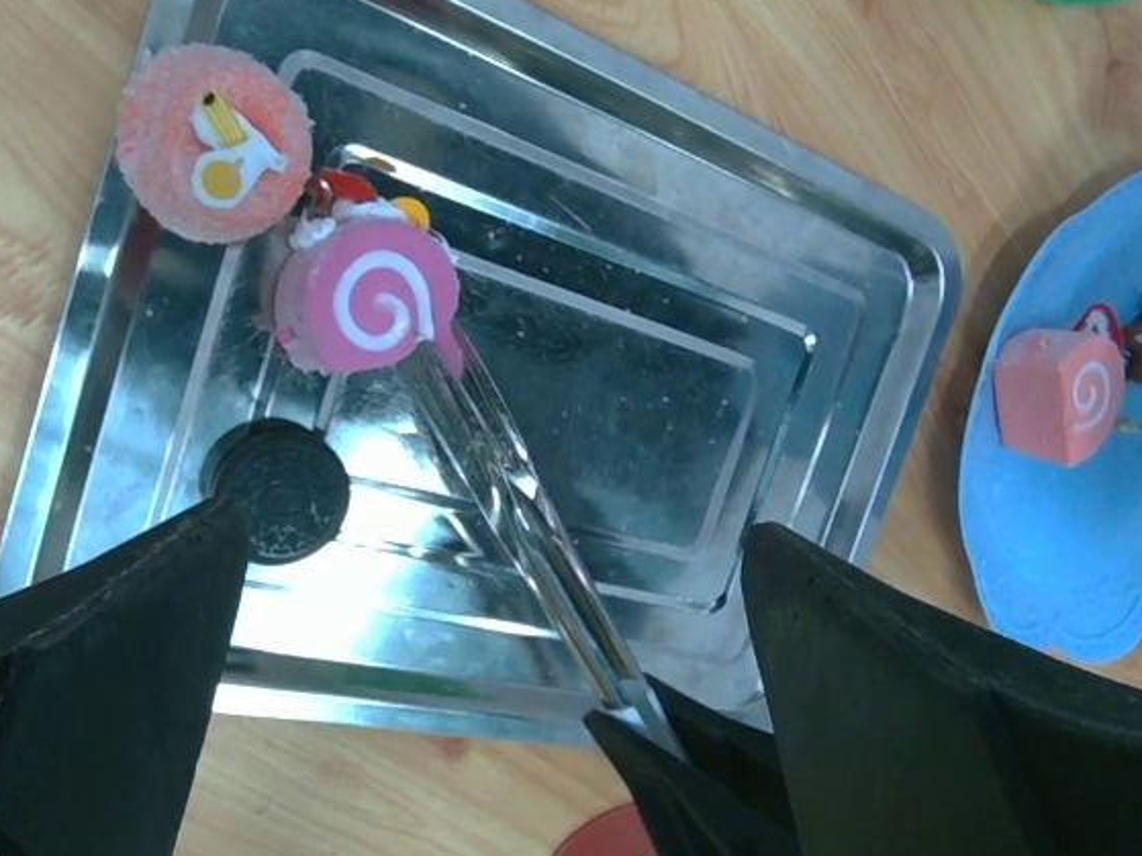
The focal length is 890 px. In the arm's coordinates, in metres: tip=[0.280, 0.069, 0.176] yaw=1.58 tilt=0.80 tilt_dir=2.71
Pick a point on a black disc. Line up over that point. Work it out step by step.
Black disc: at (278, 472)
Where the gripper would land: (298, 396)
Offset right in the image ≈ -0.009 m
Offset up in the image ≈ -0.024 m
Image right, in the arm's axes = (cos(yaw), sin(yaw)) = (cos(1.58), sin(1.58)) = (-0.009, 1.000)
Image up, in the arm's axes = (-sin(yaw), cos(yaw)) = (-1.000, -0.009)
Move = offset right · image right + offset up · image up = -0.009 · (-0.009, 1.000) + (-0.024) · (-1.000, -0.009) = (0.024, -0.009) m
New position = tip + move = (0.280, 0.069) + (0.024, -0.009) = (0.304, 0.060) m
Distance to move = √(0.024² + (-0.009)²) = 0.026 m
Lined up before moving (within 0.02 m)? 0.026 ≥ 0.02, so no
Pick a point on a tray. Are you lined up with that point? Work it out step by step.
Tray: at (711, 289)
Where the gripper would land: (298, 396)
Offset right in the image ≈ 0.165 m
Offset up in the image ≈ 0.037 m
Image right, in the arm's axes = (cos(yaw), sin(yaw)) = (cos(1.58), sin(1.58)) = (-0.009, 1.000)
Image up, in the arm's axes = (-sin(yaw), cos(yaw)) = (-1.000, -0.009)
Move = offset right · image right + offset up · image up = 0.165 · (-0.009, 1.000) + 0.037 · (-1.000, -0.009) = (-0.038, 0.165) m
New position = tip + move = (0.280, 0.069) + (-0.038, 0.165) = (0.242, 0.234) m
Distance to move = √((-0.038)² + 0.165²) = 0.169 m
Lined up (within 0.02 m)? 0.169 ≥ 0.02, so no
